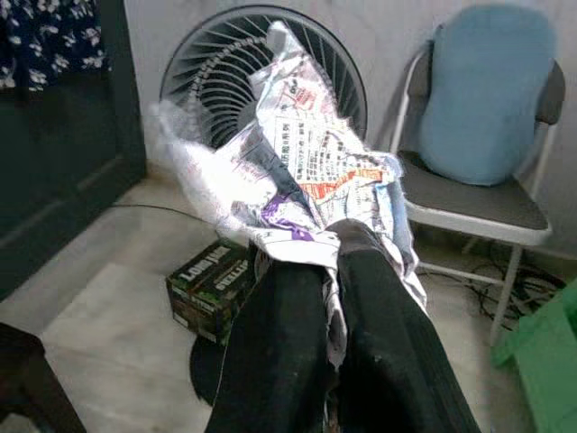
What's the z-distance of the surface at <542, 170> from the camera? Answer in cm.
It's roughly 94.9 cm from the lens.
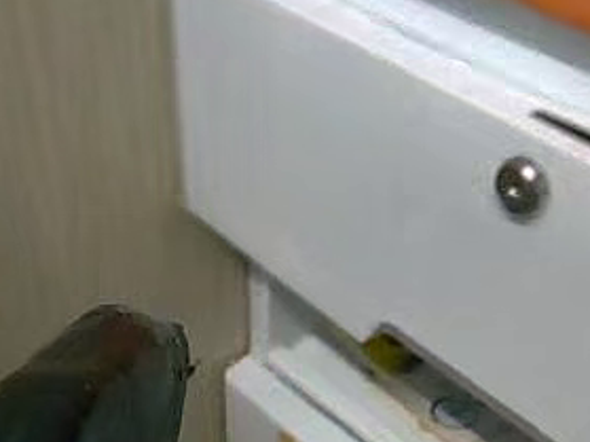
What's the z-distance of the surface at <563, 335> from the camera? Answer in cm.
It's roughly 28.2 cm from the lens.
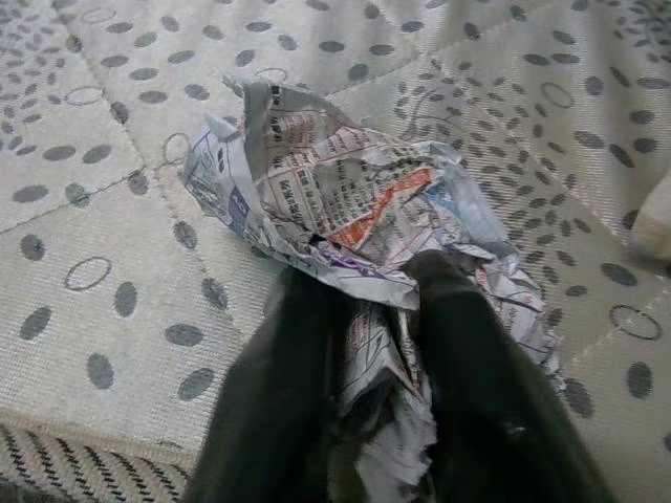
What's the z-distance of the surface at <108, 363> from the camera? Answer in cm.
It's roughly 9.0 cm from the lens.
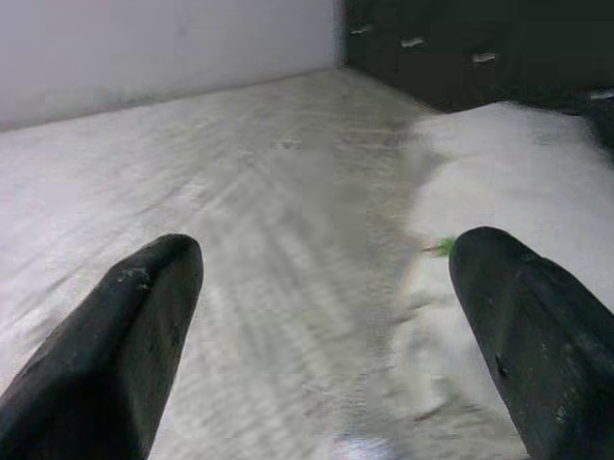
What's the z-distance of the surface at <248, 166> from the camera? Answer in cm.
It's roughly 92.0 cm from the lens.
